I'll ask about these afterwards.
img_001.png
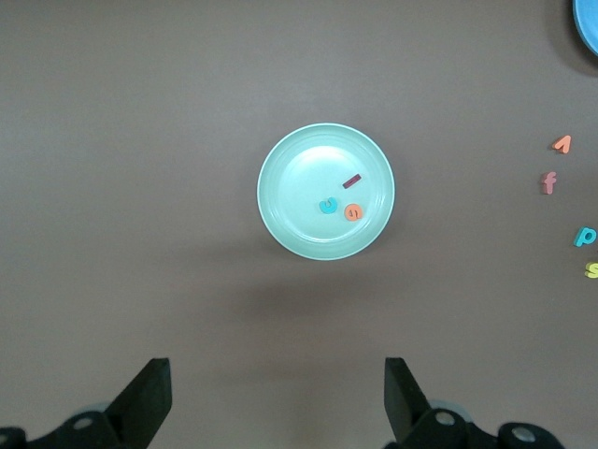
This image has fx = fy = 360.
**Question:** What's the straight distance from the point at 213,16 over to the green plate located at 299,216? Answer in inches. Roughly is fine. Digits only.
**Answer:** 12

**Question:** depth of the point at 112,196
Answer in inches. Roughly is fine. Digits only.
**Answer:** 22

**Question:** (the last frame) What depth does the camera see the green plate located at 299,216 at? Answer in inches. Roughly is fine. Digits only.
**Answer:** 22

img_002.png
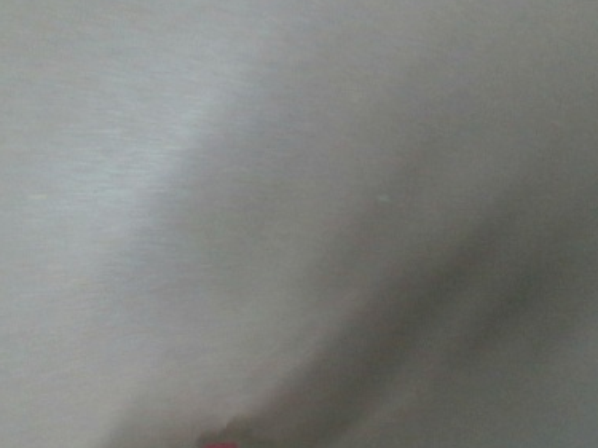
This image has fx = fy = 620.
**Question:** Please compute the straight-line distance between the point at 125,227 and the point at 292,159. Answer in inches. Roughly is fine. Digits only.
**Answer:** 2

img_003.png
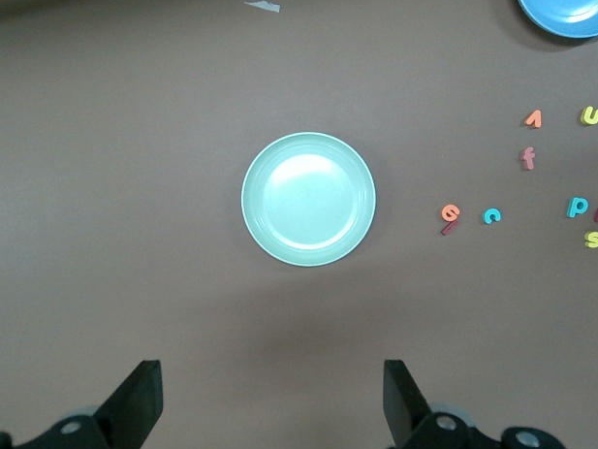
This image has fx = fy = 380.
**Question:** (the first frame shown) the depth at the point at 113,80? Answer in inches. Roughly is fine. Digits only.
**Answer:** 20

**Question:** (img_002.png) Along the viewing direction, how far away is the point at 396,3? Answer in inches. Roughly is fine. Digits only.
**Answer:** 6

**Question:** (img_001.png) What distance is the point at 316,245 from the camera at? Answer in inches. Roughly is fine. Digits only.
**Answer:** 22

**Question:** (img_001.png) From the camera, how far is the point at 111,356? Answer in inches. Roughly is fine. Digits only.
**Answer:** 23

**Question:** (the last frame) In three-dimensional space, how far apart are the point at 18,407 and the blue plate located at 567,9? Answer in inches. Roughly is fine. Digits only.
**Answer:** 42

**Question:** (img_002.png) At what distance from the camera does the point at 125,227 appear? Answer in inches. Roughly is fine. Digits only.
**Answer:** 6

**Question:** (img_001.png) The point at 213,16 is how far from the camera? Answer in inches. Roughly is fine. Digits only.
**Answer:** 20

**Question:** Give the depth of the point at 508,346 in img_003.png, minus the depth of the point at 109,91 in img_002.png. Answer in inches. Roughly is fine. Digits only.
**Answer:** 17

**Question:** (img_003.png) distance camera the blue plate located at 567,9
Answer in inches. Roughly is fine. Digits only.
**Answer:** 22

